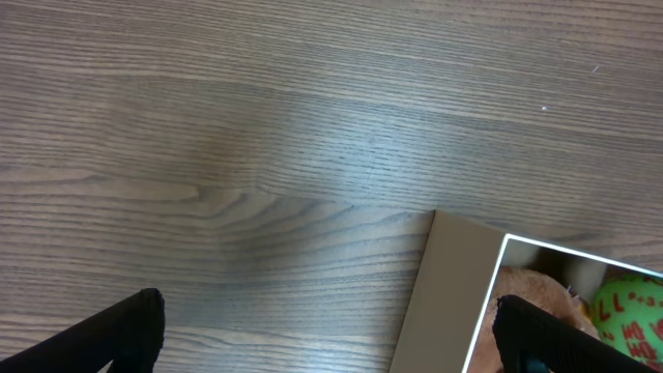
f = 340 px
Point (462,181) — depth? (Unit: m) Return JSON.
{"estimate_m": 0.305}

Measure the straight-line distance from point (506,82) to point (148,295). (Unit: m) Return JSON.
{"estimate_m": 0.321}

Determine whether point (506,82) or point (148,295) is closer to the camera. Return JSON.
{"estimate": "point (148,295)"}

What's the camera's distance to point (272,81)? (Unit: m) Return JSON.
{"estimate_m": 0.283}

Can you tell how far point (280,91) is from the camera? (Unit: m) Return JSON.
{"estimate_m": 0.284}

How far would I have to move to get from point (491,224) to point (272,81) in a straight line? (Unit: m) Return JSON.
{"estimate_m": 0.234}

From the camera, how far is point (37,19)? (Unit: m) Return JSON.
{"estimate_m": 0.262}

